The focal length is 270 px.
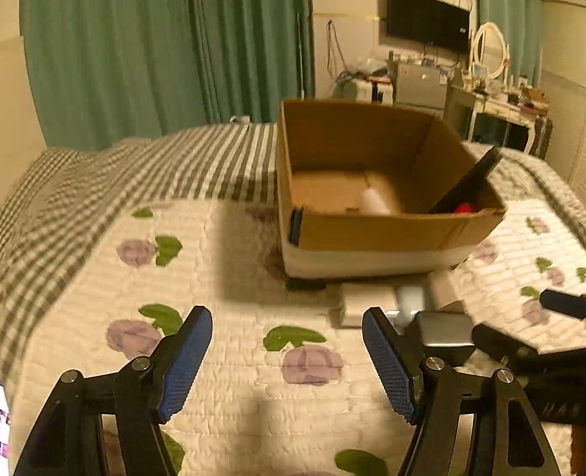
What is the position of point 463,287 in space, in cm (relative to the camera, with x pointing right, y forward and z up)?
(19.8, 26.0, -5.6)

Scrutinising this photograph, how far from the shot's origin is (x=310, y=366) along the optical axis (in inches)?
7.46

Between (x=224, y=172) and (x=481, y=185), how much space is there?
334 millimetres

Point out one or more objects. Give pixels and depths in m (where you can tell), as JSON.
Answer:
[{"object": "cluttered dresser", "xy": [499, 97]}, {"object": "white cylinder", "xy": [374, 201], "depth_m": 0.295}, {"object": "wall TV", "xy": [425, 19]}, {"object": "grey checked blanket", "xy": [79, 188], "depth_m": 0.334}, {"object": "open cardboard box", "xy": [382, 230], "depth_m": 0.193}]

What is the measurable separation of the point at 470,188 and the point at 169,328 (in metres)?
0.317

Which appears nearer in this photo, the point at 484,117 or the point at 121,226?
the point at 121,226

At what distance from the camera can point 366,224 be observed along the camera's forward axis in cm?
18.8

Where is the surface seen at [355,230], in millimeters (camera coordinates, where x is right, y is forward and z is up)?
(46, 193, 6)

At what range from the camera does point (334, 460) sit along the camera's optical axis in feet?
0.391

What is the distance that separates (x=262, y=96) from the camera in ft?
6.438

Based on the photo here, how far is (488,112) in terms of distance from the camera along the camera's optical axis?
139.1 cm

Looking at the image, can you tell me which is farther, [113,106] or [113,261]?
[113,106]

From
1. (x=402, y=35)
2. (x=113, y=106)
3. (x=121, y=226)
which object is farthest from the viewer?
(x=402, y=35)

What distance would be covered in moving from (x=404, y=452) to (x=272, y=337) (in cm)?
13.9

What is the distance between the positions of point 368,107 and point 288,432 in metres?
0.344

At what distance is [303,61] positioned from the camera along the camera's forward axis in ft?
5.807

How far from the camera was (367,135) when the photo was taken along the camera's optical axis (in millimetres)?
331

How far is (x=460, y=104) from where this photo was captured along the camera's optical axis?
1605 mm
